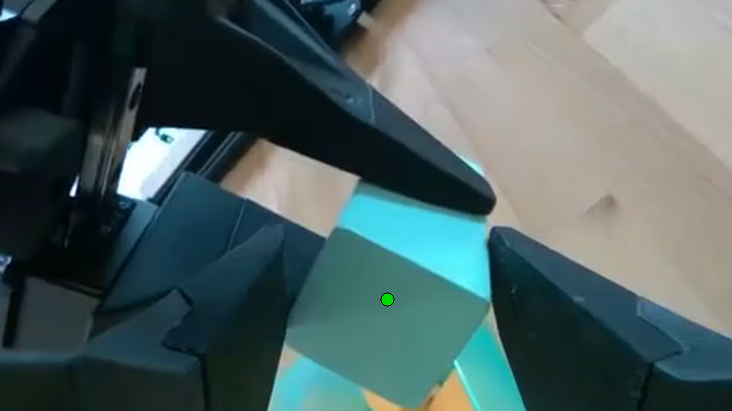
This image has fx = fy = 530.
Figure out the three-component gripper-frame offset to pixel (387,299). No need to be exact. The arm brings its fingertips to pixel (387,299) by translating the gripper 0 centimeters left, 0 centimeters down and 1 centimeter back.
